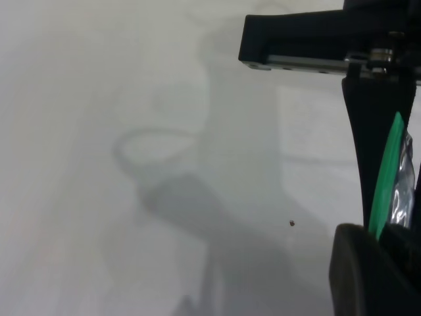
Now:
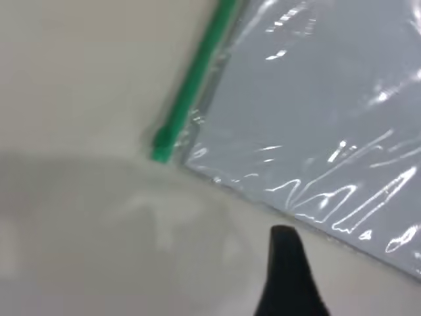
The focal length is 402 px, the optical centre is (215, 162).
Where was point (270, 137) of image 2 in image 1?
out of view
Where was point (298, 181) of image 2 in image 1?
out of view
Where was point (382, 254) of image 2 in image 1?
out of view
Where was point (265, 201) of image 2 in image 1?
out of view
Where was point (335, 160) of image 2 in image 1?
out of view
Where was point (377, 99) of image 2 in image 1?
out of view
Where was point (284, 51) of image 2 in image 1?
out of view
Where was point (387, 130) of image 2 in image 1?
out of view
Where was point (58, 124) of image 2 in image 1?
out of view
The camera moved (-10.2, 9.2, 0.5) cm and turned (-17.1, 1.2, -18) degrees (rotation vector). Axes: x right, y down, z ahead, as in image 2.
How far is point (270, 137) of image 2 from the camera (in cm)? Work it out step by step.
Same point in image 1: out of view, so can't triangulate
Estimated depth ≈ 26.7 cm
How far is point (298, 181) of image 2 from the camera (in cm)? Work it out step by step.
Same point in image 1: out of view, so can't triangulate
Estimated depth ≈ 27.3 cm
